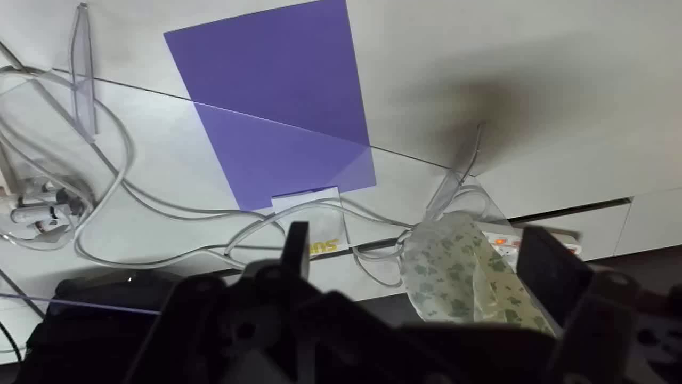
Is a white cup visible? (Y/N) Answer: N
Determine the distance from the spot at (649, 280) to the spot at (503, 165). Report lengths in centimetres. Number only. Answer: 46.7
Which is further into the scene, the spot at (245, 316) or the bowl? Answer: no bowl in this image
